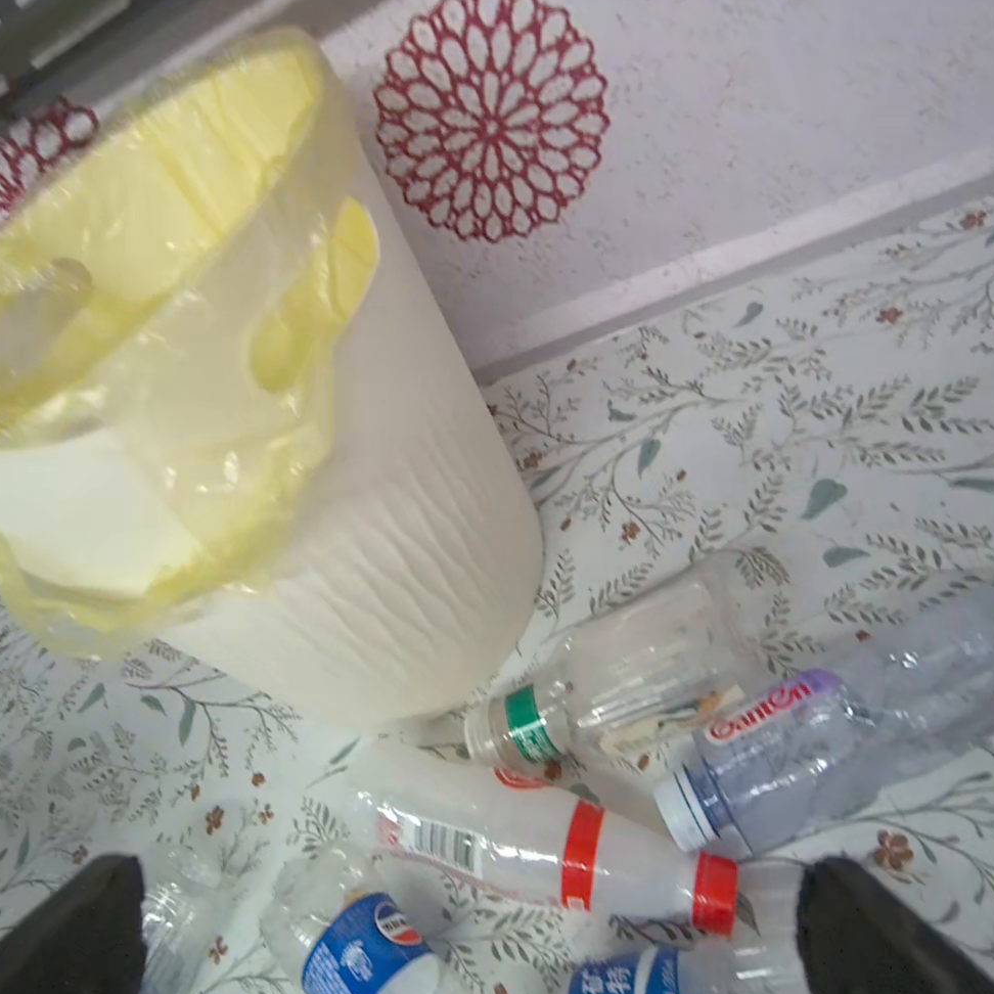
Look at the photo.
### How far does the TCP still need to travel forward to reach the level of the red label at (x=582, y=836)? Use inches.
6.4

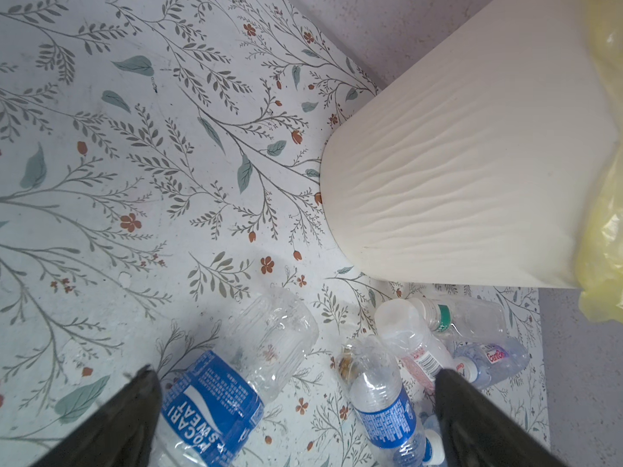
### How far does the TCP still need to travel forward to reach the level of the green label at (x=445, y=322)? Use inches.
8.8

